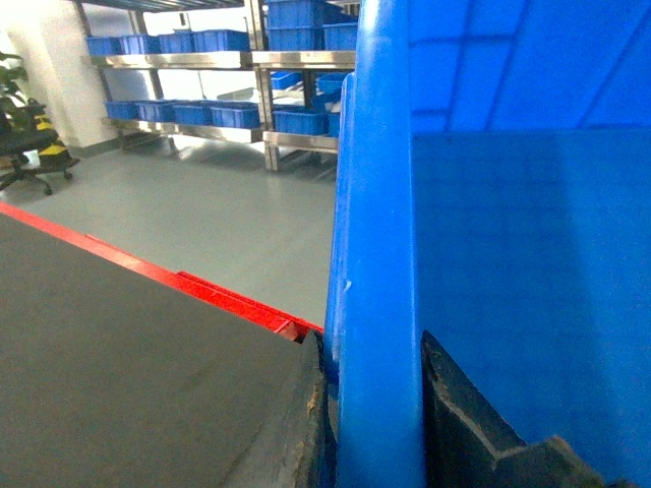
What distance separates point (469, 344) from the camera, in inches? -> 9.1 inches
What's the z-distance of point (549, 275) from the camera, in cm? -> 24.6 centimeters
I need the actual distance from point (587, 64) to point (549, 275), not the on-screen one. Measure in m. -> 0.128 meters
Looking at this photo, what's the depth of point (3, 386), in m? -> 0.445 meters
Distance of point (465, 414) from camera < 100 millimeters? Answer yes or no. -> yes
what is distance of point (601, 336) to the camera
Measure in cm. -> 22.7 centimeters
